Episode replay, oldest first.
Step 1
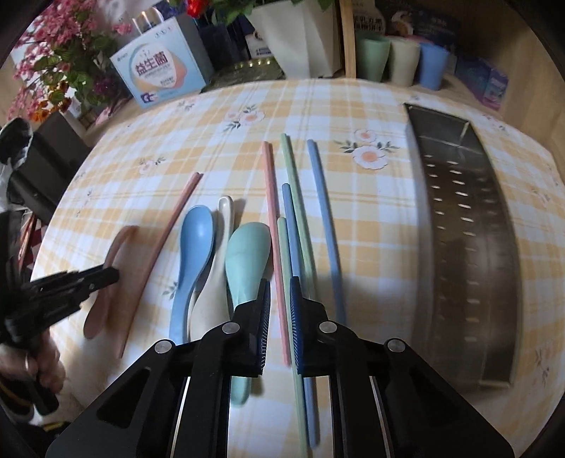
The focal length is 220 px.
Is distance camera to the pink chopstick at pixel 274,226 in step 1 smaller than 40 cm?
Yes.
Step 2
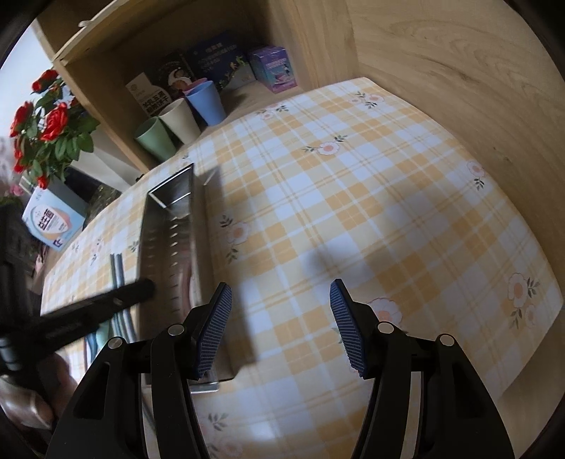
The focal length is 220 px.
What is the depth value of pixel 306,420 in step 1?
Approx. 11.2 cm.
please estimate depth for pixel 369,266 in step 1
Approx. 15.7 cm.
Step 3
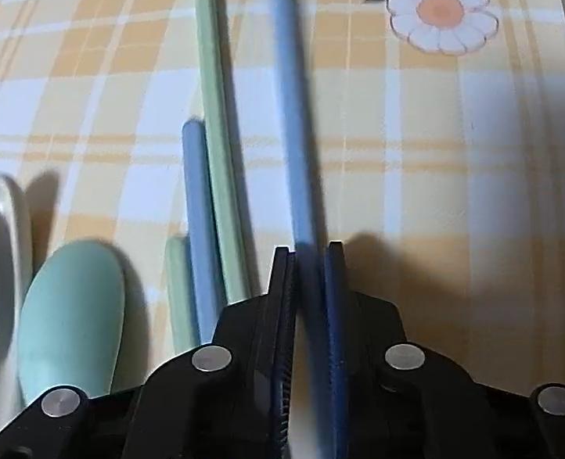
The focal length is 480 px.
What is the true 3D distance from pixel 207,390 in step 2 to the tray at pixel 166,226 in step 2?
Approx. 24.3 cm.
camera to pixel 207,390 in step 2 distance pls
Approx. 13.2 cm.
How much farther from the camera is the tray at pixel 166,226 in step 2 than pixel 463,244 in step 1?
15.6 cm.
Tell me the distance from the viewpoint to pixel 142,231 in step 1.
Approx. 21.9 cm.
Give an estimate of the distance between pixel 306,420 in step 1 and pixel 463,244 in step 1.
Approx. 19.3 cm.
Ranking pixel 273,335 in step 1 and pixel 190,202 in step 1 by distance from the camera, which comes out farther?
Pixel 190,202 in step 1.
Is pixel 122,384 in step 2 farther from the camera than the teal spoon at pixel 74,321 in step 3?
No.
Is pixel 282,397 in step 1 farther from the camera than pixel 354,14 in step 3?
No.
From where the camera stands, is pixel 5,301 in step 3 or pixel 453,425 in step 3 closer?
Pixel 453,425 in step 3.
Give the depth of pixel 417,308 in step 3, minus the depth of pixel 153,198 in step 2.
-17.8 cm.
